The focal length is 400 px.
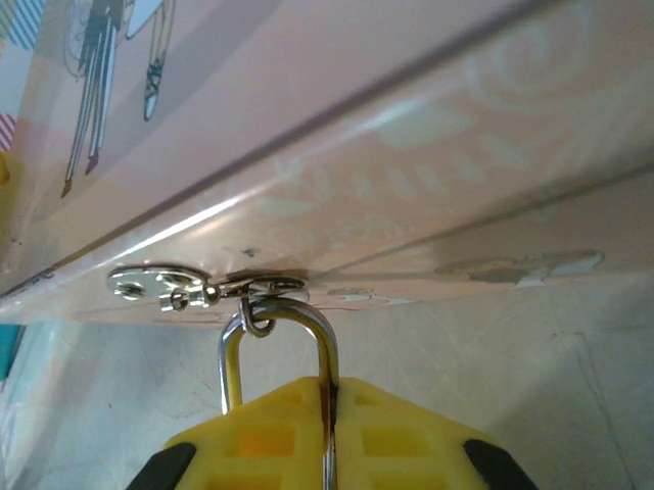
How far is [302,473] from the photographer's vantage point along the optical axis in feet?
0.184

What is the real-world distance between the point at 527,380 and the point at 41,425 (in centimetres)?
39.6

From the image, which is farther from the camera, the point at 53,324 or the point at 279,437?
the point at 53,324

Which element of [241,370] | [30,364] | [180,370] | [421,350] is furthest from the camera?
[30,364]

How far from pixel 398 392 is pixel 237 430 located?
2.35 inches

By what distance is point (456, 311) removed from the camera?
0.108m

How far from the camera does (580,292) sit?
88mm

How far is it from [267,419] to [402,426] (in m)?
0.024

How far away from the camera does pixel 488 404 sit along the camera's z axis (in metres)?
0.097

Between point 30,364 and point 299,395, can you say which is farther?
point 30,364

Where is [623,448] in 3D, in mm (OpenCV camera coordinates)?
(59, 40, 79)

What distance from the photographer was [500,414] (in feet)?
0.311

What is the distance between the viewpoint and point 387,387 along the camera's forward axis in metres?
0.117

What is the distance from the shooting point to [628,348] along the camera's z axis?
0.081 meters

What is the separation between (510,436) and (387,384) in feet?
0.116

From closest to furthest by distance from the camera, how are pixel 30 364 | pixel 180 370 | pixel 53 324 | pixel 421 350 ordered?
1. pixel 421 350
2. pixel 180 370
3. pixel 53 324
4. pixel 30 364

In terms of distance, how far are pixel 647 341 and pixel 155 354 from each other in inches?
8.43

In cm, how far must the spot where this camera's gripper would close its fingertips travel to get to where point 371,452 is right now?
2.4

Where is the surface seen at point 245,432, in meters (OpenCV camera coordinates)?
(-0.013, 0.033, 0.070)

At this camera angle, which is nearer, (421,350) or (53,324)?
(421,350)

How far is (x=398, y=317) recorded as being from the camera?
0.119 m

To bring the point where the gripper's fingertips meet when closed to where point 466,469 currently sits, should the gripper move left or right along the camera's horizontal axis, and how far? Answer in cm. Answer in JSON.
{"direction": "right", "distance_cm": 1.9}

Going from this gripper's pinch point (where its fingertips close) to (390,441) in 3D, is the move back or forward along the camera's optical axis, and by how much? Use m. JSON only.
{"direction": "back", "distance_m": 0.021}

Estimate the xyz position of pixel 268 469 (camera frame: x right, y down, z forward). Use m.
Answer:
(-0.008, 0.033, 0.058)

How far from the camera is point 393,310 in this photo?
121mm

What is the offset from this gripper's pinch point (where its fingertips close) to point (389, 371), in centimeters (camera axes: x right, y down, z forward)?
(1.8, 0.2, 2.5)
